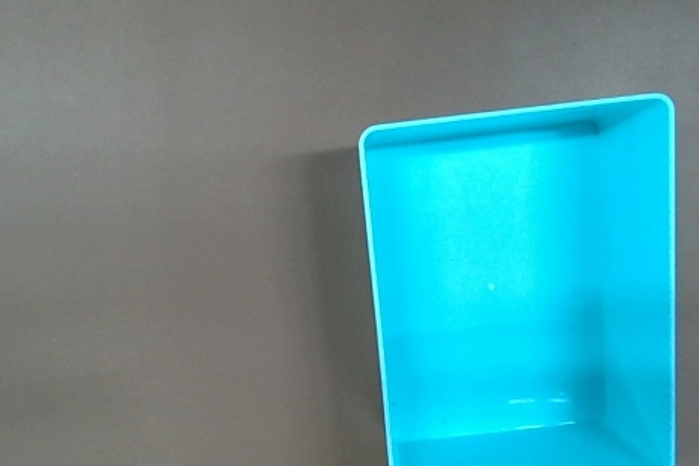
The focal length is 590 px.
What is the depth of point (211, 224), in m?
0.557
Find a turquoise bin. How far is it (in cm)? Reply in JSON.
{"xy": [522, 223], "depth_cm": 55.1}
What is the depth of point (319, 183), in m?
0.548
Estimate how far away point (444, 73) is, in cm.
52.9
